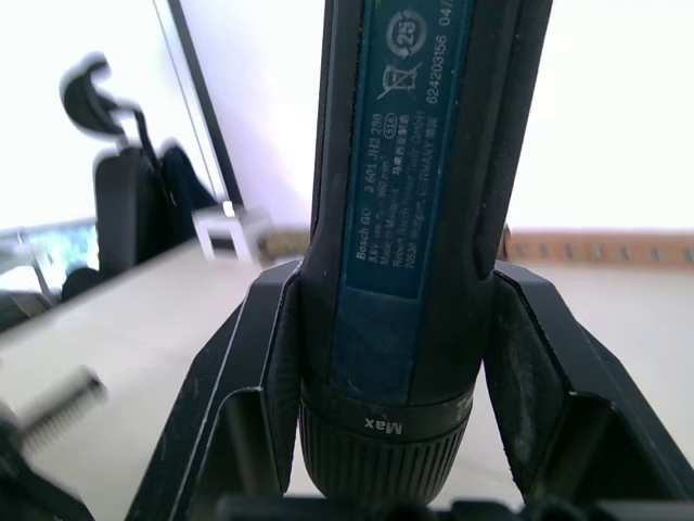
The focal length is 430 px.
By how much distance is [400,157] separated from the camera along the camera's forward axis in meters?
0.064

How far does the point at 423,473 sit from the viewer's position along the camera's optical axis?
0.276 feet

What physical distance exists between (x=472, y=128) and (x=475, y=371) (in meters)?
0.045

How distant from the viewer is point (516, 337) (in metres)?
0.071

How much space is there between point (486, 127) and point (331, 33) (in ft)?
0.092

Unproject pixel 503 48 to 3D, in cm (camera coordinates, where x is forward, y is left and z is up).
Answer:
(5.9, -2.2, 2.9)

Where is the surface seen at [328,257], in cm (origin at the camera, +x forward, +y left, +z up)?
(7.3, 0.3, 0.0)

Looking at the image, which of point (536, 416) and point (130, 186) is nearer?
point (536, 416)

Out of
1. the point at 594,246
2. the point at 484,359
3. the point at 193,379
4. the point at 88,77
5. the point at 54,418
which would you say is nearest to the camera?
the point at 193,379

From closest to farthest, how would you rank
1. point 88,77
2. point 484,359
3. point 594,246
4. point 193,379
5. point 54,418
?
point 193,379 < point 484,359 < point 54,418 < point 594,246 < point 88,77

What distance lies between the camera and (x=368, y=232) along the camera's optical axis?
0.225ft

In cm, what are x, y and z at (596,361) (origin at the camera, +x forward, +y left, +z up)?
(6.1, -3.6, -1.5)

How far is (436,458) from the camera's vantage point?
0.276 feet

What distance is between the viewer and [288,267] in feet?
0.284

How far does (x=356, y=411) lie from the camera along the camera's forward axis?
0.260ft

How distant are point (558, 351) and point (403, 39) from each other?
5.0 cm

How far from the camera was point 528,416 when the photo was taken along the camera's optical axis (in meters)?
0.066

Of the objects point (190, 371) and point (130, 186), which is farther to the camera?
point (130, 186)

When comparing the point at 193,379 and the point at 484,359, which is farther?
the point at 484,359

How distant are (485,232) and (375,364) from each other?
0.096 ft

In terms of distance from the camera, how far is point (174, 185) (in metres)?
0.910

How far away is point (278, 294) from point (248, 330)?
10 millimetres
